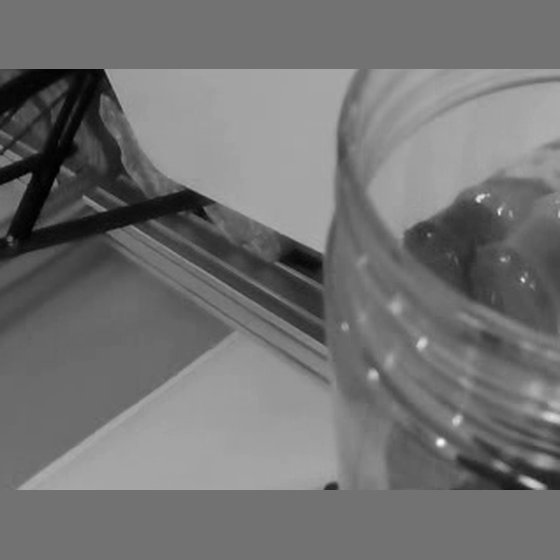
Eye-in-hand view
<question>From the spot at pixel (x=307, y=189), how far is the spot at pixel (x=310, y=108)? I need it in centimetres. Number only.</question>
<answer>7.2</answer>
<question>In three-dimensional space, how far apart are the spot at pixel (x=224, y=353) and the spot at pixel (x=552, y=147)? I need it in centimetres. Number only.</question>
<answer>62.3</answer>
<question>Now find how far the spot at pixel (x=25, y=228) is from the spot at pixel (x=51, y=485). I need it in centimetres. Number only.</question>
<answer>22.1</answer>
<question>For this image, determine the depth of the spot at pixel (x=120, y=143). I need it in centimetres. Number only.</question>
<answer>103.4</answer>
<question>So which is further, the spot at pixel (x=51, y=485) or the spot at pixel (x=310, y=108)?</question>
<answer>spot at pixel (x=51, y=485)</answer>
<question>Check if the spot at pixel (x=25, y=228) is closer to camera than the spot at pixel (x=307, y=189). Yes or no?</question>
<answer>No.</answer>
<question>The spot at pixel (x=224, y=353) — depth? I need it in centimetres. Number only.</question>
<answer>96.8</answer>
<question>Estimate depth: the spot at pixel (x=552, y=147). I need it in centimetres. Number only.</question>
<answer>37.2</answer>
